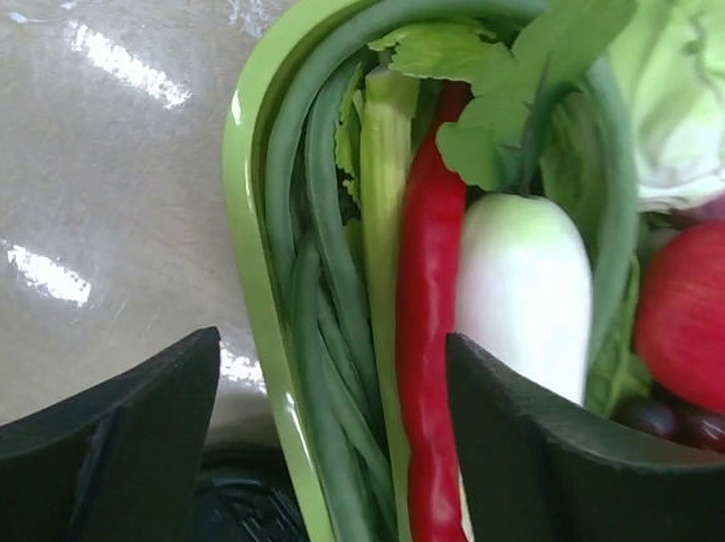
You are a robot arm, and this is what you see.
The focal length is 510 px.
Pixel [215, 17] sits 20.8cm from the camera.
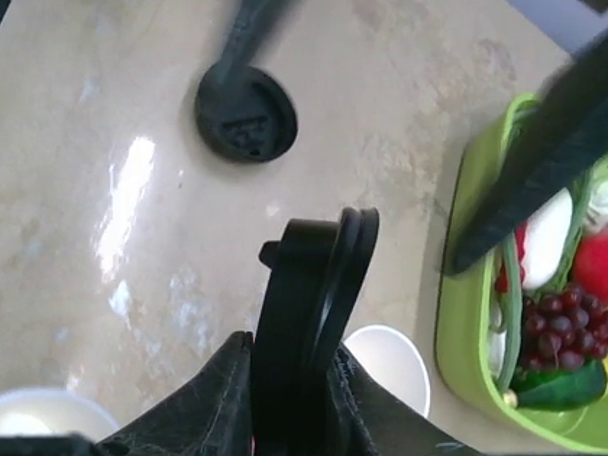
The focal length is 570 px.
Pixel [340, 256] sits 13.3cm from the camera.
